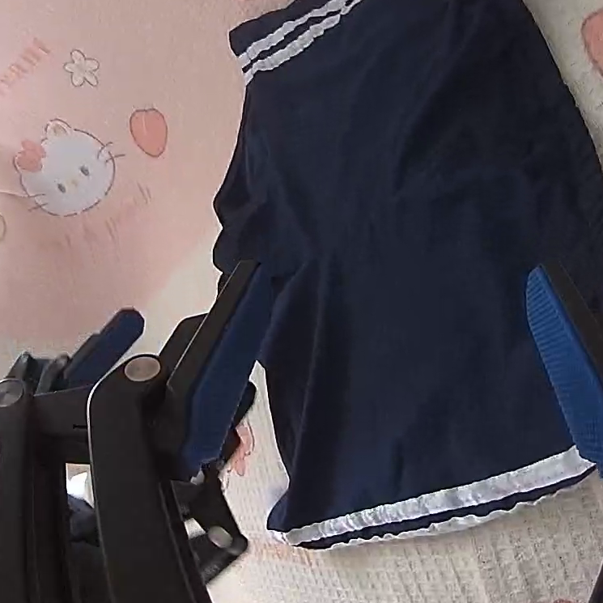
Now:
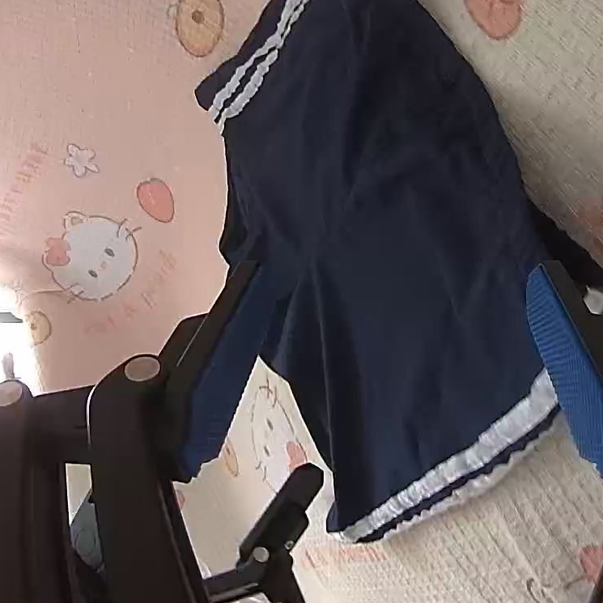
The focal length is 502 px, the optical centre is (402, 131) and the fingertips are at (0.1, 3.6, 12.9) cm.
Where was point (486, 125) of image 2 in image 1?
[585, 165]
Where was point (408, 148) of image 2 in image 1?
[483, 165]
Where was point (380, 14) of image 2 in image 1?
[488, 14]
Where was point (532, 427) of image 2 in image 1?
[550, 484]
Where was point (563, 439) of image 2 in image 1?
[575, 496]
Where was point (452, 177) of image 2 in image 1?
[531, 211]
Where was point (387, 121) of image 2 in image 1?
[466, 130]
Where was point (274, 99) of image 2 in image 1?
[320, 66]
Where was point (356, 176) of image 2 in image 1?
[410, 177]
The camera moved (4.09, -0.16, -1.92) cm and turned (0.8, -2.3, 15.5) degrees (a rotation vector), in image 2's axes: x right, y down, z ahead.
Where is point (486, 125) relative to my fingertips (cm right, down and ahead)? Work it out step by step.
Match in image 1: (585, 165)
Lens distortion: small
Corrected for the turn = (585, 165) rotated by (-0.8, 2.3, -15.5) degrees = (611, 119)
Disparity in x = 611 - 486 = 125 px
Pixels from centre = 611 - 402 = 209 px
Depth = (focal length × move right - pixels from centre × move ahead) / disparity = (502 × 4.09 - 209 × (-1.92)) / 125 = (2053.18 - (-401.28)) / 125 = 2454.46 / 125 = 19.6 cm
Right of the camera = (x - centre x) × depth / focal length = (486 - 402) × 19.6 / 502 = 3.3 cm
Down from the camera = (y - centre y) × depth / focal length = (125 - 131) × 19.6 / 502 = -0.2 cm
Offset = (right, down, depth) - fingertips = (3.3, -0.2, 19.6) - (0.1, 3.6, 12.9) = (3.2, -3.8, 6.7) cm
Would the fingertips close on that exact spot? no
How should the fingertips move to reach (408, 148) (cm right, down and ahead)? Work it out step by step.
Match in image 1: (483, 165)
Lens distortion: small
Corrected for the turn = (483, 165) rotated by (-0.8, 2.3, -15.5) degrees = (511, 146)
Disparity in x = 511 - 408 = 103 px
Pixels from centre = 511 - 402 = 109 px
Depth = (focal length × move right - pixels from centre × move ahead) / disparity = (502 × 4.09 - 109 × (-1.92)) / 103 = (2053.18 - (-209.28)) / 103 = 2262.46 / 103 = 22.0 cm
Right of the camera = (x - centre x) × depth / focal length = (408 - 402) × 22.0 / 502 = 0.3 cm
Down from the camera = (y - centre y) × depth / focal length = (148 - 131) × 22.0 / 502 = 0.7 cm
Offset = (right, down, depth) - fingertips = (0.3, 0.7, 22.0) - (0.1, 3.6, 12.9) = (0.2, -2.9, 9.1) cm
Would the fingertips close on that exact spot? no
